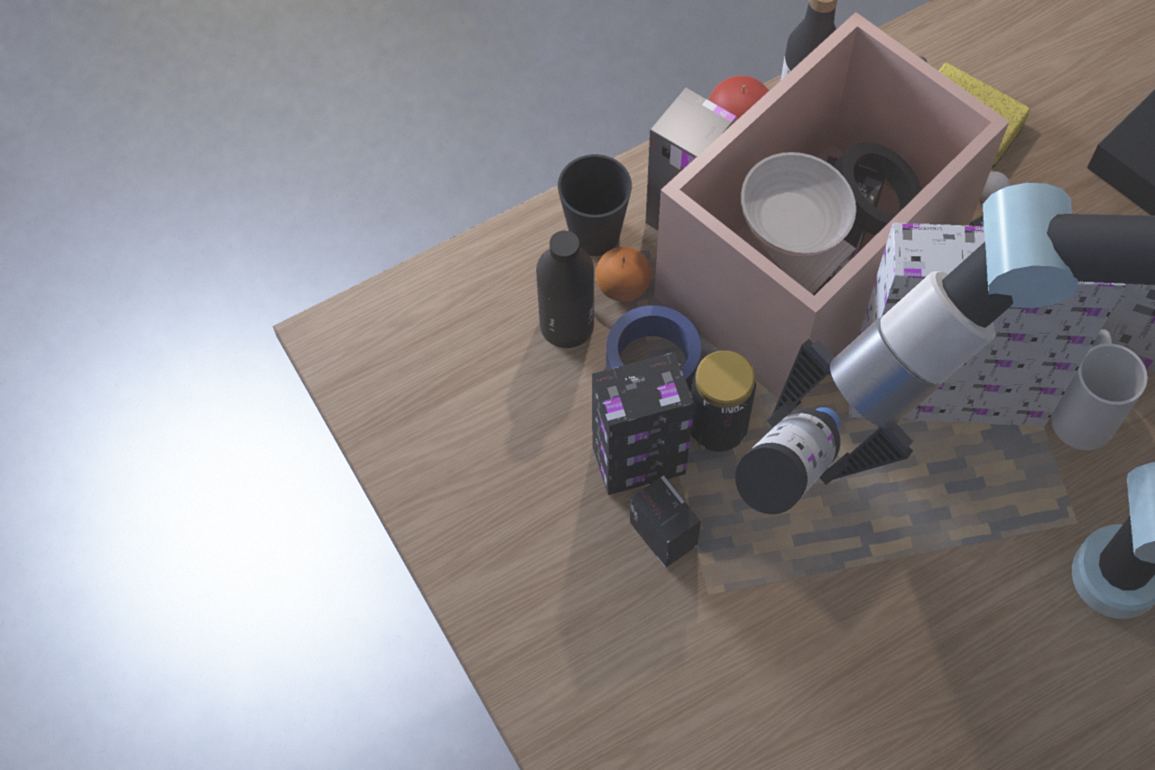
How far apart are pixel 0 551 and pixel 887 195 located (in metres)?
1.613

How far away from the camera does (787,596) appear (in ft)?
5.633

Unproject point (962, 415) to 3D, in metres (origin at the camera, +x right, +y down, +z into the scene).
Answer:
(0.405, 0.032, 1.781)

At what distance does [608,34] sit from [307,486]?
41.25 inches

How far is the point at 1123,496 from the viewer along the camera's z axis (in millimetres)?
1760

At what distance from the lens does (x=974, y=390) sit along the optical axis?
5.666 ft

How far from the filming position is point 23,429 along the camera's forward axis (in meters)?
2.848

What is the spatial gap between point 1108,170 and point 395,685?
1356 millimetres

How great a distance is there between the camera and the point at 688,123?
1744mm

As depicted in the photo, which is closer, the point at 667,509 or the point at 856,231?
the point at 667,509

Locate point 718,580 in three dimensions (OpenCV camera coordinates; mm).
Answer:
(144, 199, 1725)

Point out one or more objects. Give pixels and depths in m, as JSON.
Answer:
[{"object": "jar", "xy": [722, 400], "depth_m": 1.678}, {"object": "bottle", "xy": [789, 460], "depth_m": 1.387}]

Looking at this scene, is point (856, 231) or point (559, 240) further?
point (856, 231)

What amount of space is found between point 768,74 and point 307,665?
4.505 feet

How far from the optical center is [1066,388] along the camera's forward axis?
170.9 centimetres

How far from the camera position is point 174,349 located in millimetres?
2910

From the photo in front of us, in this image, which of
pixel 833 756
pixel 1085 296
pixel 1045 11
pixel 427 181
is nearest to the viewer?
pixel 1085 296

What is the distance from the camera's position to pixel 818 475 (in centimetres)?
144.1
